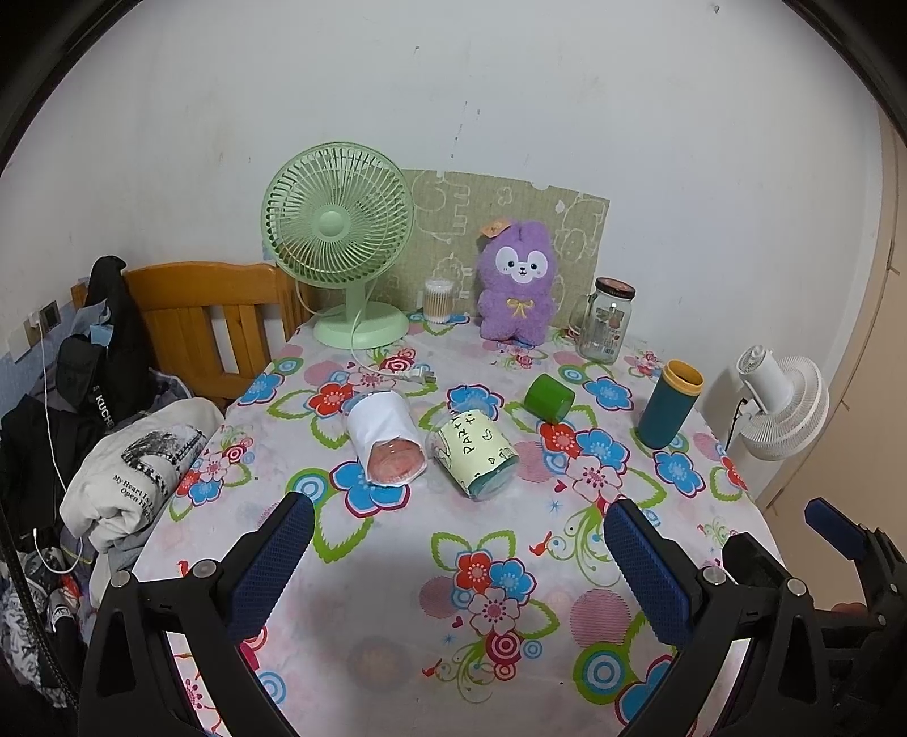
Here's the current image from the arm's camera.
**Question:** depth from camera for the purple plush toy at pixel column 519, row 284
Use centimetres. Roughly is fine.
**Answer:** The purple plush toy at pixel column 519, row 284 sits about 56cm away.

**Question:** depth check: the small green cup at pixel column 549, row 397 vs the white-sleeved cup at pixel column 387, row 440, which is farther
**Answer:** The small green cup, I'd say.

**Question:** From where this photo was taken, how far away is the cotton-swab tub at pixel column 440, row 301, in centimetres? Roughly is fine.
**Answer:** The cotton-swab tub at pixel column 440, row 301 sits about 63cm away.

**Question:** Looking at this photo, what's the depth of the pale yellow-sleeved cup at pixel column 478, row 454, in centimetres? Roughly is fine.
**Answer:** Approximately 30cm.

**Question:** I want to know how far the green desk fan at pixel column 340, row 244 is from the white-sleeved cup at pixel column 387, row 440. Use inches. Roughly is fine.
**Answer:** 11in or so.

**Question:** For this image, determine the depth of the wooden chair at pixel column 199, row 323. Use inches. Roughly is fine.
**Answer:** About 26in from the camera.

